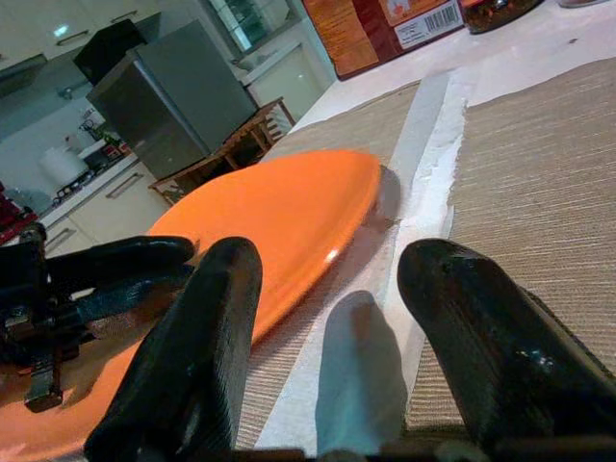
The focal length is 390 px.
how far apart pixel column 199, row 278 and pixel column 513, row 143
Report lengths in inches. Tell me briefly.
It comes to 5.8in.

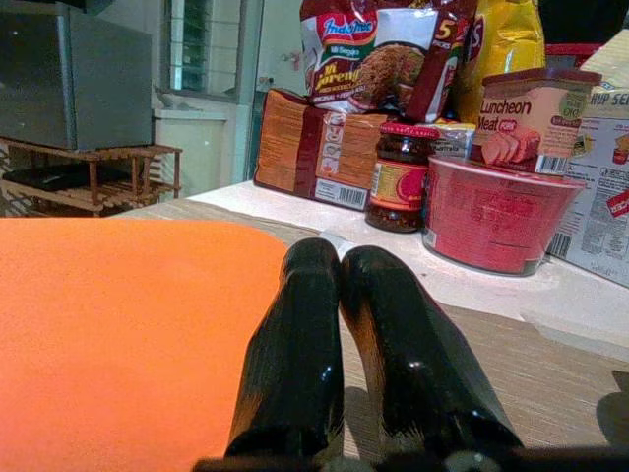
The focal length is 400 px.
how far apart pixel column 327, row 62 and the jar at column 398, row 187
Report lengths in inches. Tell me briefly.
It comes to 7.0in.

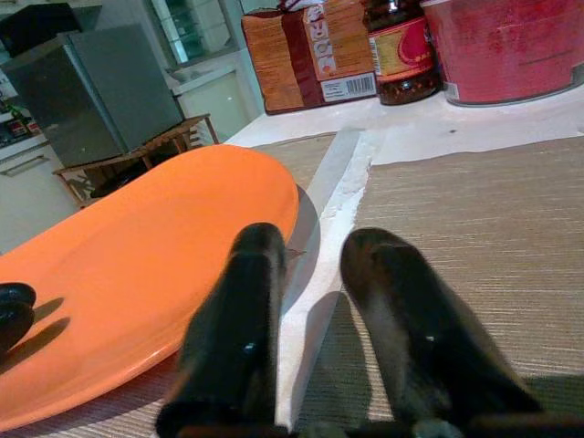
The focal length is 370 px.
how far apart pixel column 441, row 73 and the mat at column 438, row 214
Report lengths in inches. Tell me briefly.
It comes to 8.2in.

